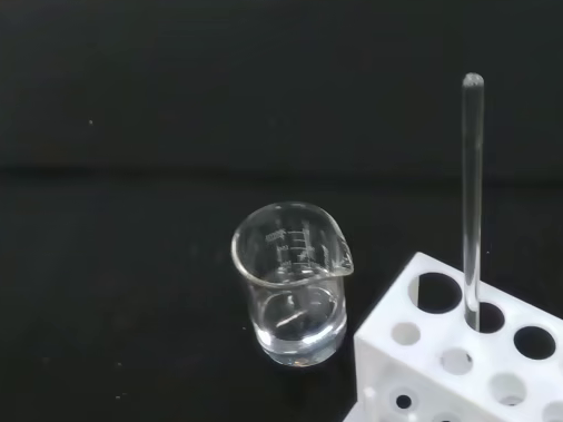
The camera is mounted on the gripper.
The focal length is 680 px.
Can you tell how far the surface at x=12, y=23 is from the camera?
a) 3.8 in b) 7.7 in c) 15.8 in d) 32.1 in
d
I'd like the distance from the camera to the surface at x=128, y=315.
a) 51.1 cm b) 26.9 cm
a
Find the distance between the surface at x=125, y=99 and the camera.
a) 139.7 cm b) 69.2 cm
b
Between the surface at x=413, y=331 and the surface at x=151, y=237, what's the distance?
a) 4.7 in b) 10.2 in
b
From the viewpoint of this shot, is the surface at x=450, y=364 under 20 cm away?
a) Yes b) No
b
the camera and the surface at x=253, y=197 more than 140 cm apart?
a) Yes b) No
b
